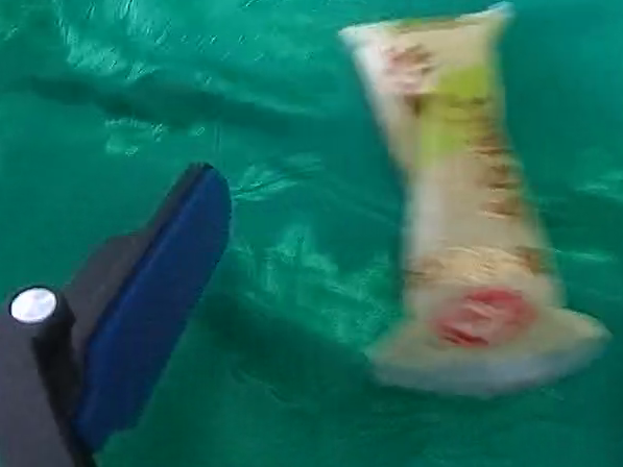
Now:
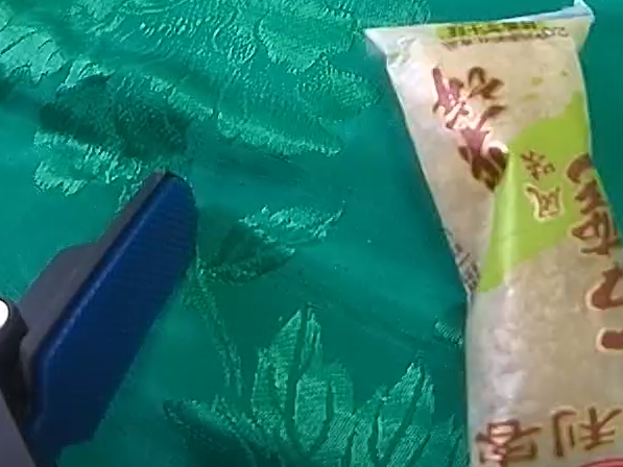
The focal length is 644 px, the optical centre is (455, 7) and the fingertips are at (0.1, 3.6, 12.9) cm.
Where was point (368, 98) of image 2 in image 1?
[346, 76]
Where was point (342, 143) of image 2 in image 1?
[327, 108]
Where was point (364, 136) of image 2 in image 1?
[343, 102]
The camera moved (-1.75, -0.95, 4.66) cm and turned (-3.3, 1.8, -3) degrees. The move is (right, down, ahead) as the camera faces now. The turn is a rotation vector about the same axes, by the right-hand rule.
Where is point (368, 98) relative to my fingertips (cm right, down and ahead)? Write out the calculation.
In image 1: (346, 76)
Lens distortion: small
Without the rotation = (346, 76) rotated by (3.3, -1.8, 3) degrees = (323, 33)
Parallax in y = 33 − 98 = -65 px
Pixels from centre = 33 − 7 = 26 px
Depth = (focal length × move down − pixels from centre × move ahead) / parallax = (644 × (-0.95) − 26 × 4.66) / (-65) = (-611.8 − 121.16) / (-65) = -732.96 / (-65) = 11.3 cm
Right of the camera = (x − centre x) × depth / focal length = (368 − 455) × 11.3 / 644 = -1.5 cm
Down from the camera = (y − centre y) × depth / focal length = (98 − 7) × 11.3 / 644 = 1.6 cm
From the fingertips = (right, down, depth) − fingertips = (-1.5, 1.6, 11.3) − (0.1, 3.6, 12.9) = (-1.6, -2.0, -1.6) cm
If I closed now, would that point be between the fingertips? no
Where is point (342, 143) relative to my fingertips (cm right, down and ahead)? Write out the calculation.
In image 1: (327, 108)
Lens distortion: small
Without the rotation = (327, 108) rotated by (3.3, -1.8, 3) degrees = (303, 64)
Parallax in y = 64 − 143 = -79 px
Pixels from centre = 64 − 7 = 57 px
Depth = (focal length × move down − pixels from centre × move ahead) / parallax = (644 × (-0.95) − 57 × 4.66) / (-79) = (-611.8 − 265.62) / (-79) = -877.42 / (-79) = 11.1 cm
Right of the camera = (x − centre x) × depth / focal length = (342 − 455) × 11.1 / 644 = -1.9 cm
Down from the camera = (y − centre y) × depth / focal length = (143 − 7) × 11.1 / 644 = 2.3 cm
From the fingertips = (right, down, depth) − fingertips = (-1.9, 2.3, 11.1) − (0.1, 3.6, 12.9) = (-2.0, -1.3, -1.8) cm
If I closed now, would that point be between the fingertips? maybe
